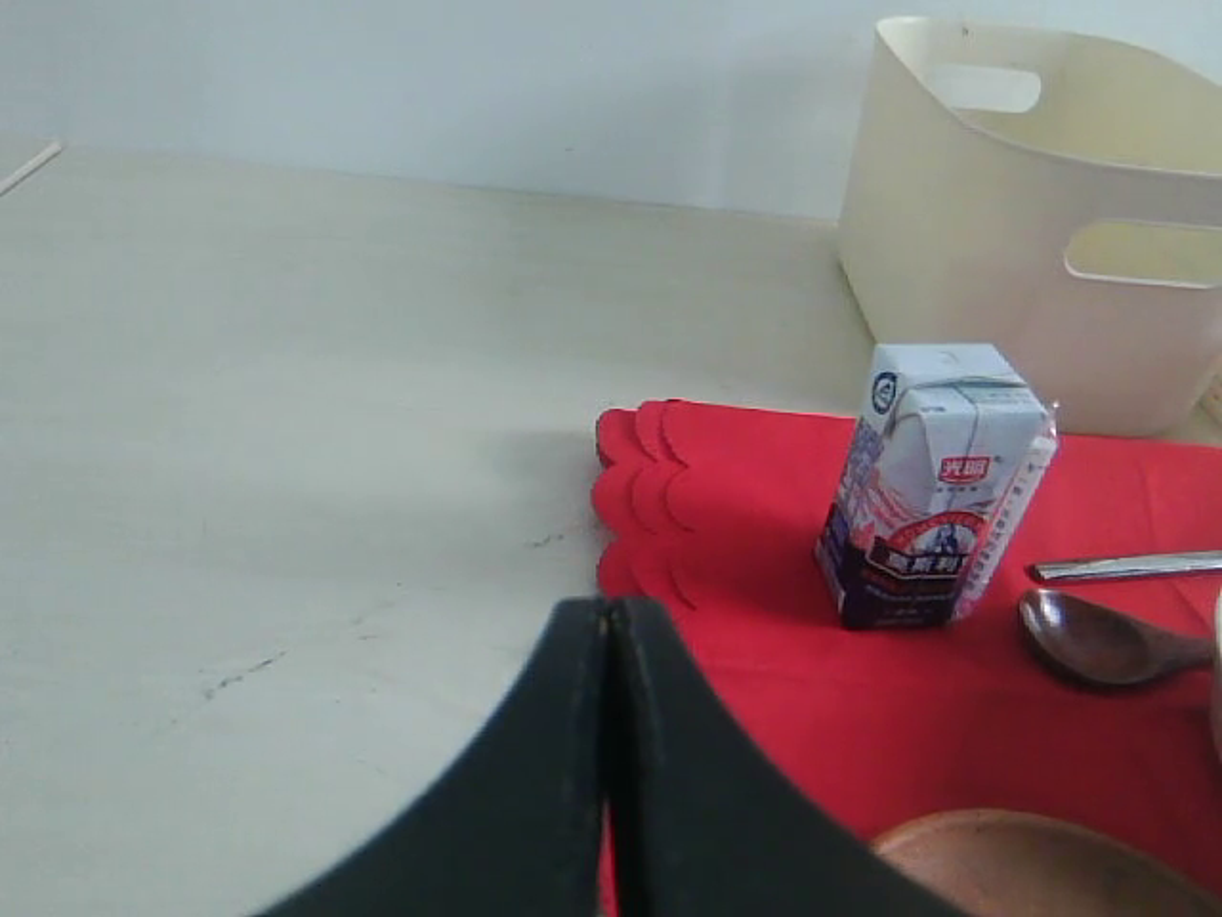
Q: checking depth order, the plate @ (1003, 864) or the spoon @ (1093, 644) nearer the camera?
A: plate
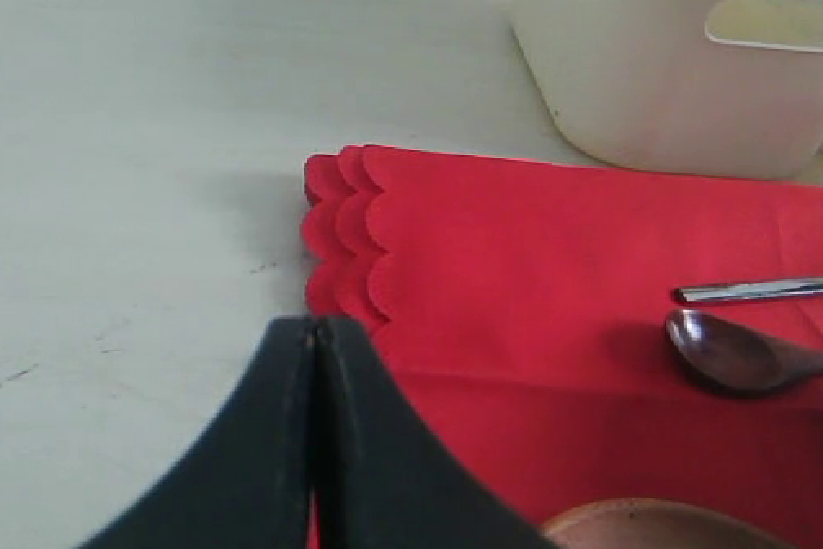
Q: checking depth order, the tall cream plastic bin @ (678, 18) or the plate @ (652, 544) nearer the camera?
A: plate
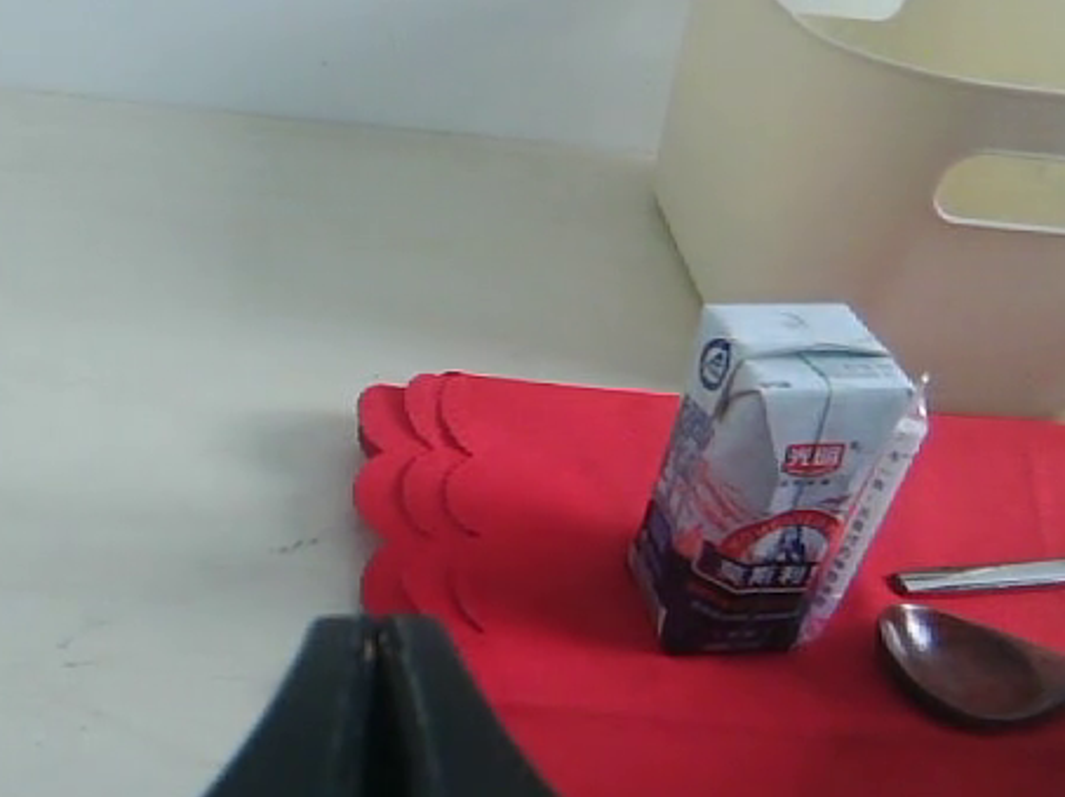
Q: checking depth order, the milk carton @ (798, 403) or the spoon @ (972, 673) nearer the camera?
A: milk carton
